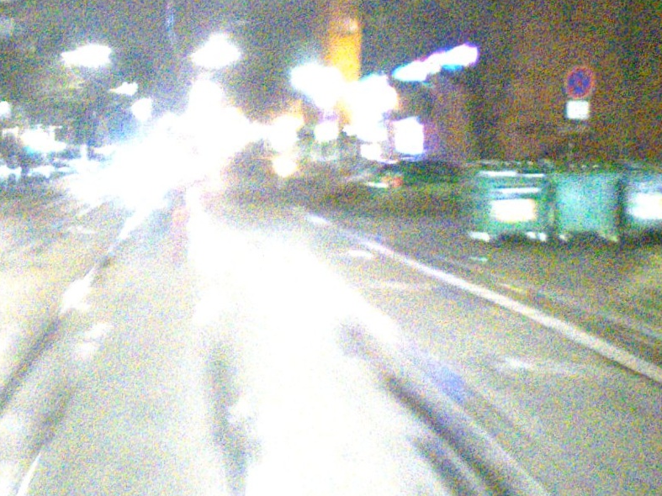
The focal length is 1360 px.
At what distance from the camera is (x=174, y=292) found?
15.8 m

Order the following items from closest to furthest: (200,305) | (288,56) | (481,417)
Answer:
(481,417) → (200,305) → (288,56)

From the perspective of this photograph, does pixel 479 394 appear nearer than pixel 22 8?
Yes

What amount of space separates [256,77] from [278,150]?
11.6 feet

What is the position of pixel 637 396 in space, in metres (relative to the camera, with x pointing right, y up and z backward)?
(2.05, -0.94, -9.44)

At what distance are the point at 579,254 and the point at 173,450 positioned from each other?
17370 millimetres

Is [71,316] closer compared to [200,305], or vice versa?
[71,316]

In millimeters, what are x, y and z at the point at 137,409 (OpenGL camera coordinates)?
(-1200, -957, -8427)

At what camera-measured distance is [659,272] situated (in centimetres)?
1400

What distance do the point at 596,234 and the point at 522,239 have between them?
4.17 ft

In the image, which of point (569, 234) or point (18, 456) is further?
point (569, 234)

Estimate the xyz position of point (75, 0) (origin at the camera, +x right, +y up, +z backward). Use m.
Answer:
(-10.73, 9.90, -56.03)

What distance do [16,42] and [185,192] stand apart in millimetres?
16444

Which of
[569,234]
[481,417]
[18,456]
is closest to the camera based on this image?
[18,456]

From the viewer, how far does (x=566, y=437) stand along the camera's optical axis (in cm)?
805

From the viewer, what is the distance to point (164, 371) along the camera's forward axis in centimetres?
998

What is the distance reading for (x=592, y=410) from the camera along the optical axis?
904 centimetres

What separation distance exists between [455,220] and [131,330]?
24.8 m

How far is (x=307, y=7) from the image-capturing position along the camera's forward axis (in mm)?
46452

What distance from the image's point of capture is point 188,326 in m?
12.6

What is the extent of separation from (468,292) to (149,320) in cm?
516

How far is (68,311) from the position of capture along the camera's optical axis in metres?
14.1

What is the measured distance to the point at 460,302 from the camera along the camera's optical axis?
15.8 metres
